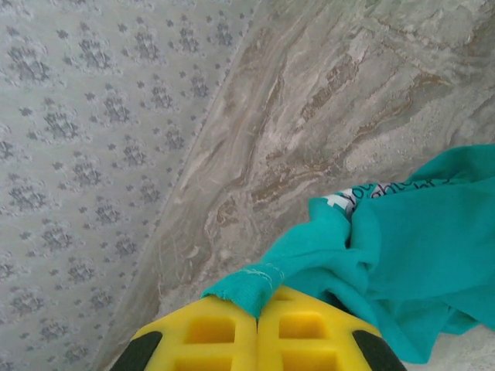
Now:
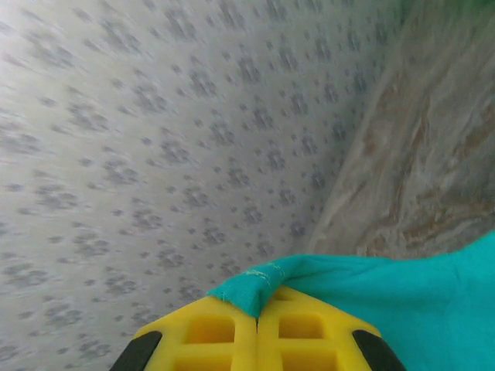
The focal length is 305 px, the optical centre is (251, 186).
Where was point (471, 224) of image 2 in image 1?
[309, 184]
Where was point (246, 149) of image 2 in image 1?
[71, 90]
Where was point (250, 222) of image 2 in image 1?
[83, 183]
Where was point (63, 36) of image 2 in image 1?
out of view
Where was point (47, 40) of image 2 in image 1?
out of view
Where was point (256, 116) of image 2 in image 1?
[83, 49]
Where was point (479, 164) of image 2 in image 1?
[321, 124]
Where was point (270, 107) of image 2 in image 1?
[104, 42]
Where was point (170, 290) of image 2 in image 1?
out of view
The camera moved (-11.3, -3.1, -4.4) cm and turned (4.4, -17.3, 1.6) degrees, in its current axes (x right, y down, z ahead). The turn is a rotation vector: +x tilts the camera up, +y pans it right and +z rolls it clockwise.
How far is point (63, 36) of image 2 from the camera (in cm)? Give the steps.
Same point in image 1: out of view, so can't triangulate
Depth ≈ 36.9 cm
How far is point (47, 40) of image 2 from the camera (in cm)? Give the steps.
Same point in image 1: out of view, so can't triangulate
Depth ≈ 36.1 cm
